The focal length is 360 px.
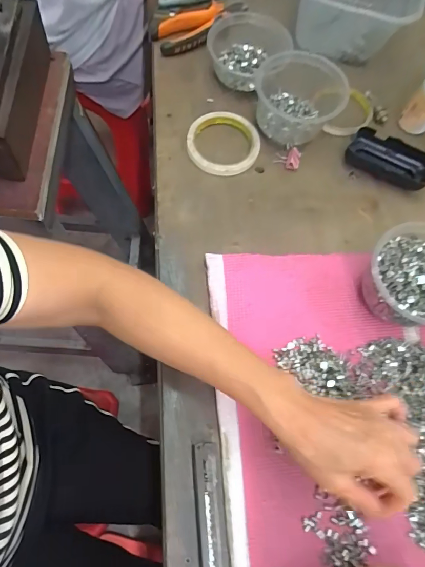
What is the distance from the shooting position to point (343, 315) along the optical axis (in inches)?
17.42

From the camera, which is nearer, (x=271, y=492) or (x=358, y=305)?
(x=271, y=492)

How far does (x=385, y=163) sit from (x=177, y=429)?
445mm

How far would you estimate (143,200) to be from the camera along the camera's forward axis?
1232 mm

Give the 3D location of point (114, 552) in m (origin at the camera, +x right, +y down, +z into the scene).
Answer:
(-0.141, 0.393, 0.451)

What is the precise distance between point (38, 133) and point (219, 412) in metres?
0.48

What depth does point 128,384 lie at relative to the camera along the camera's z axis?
1036mm

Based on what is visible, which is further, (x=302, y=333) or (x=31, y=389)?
(x=31, y=389)

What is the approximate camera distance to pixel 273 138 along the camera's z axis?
0.54 metres

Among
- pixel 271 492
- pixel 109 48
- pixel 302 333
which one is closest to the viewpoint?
pixel 271 492

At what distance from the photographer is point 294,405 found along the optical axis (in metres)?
0.30

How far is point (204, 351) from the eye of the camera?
0.31 meters

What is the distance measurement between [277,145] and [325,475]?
41.9 centimetres

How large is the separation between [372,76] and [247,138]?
27.2 centimetres

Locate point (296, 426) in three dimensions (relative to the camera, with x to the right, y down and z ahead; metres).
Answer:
(0.066, 0.118, 0.286)

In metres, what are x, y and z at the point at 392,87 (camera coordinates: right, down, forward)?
(0.281, -0.300, 0.687)

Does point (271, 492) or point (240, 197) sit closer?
point (271, 492)

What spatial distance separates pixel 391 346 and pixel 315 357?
3.43 inches

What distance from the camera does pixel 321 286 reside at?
0.45 metres

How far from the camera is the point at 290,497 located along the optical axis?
0.34m

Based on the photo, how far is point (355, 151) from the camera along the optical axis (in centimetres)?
54.7

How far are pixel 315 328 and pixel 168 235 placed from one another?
21.0 centimetres

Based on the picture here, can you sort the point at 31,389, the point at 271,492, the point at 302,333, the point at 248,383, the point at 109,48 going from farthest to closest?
the point at 109,48 → the point at 31,389 → the point at 302,333 → the point at 271,492 → the point at 248,383
